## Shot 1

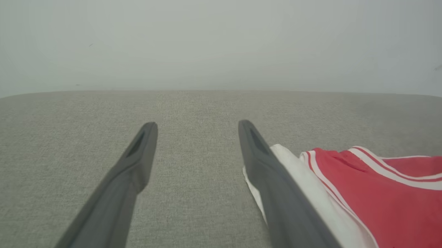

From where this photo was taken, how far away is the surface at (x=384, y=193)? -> 0.221 m
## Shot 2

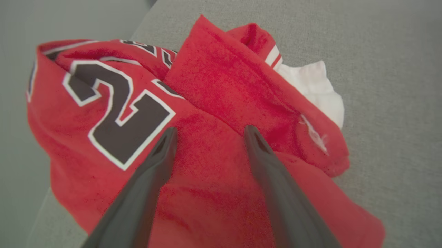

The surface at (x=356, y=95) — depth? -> 0.172 m
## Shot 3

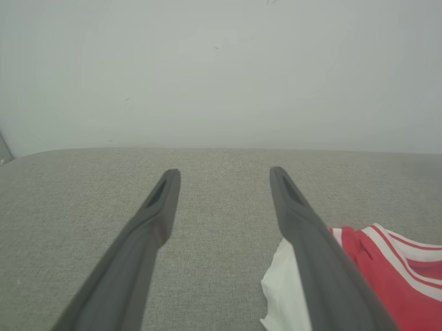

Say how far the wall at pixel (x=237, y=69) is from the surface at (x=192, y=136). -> 0.199 m
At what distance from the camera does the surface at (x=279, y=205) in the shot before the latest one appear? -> 0.062 m
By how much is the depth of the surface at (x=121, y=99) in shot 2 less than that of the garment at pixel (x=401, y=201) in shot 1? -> 0.100 m
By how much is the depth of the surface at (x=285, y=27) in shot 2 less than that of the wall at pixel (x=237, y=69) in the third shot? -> 0.277 m
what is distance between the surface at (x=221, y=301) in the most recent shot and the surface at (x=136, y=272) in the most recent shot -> 0.155 m
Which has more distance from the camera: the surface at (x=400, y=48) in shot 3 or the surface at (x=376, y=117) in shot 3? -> the surface at (x=376, y=117) in shot 3
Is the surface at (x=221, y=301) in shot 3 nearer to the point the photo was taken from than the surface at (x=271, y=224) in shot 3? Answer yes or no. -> yes
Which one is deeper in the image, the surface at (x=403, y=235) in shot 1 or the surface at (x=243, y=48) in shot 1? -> the surface at (x=243, y=48) in shot 1
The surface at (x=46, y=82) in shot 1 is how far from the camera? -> 0.501 m
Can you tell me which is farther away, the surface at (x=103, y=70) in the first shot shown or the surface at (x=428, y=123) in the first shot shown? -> the surface at (x=103, y=70) in the first shot shown
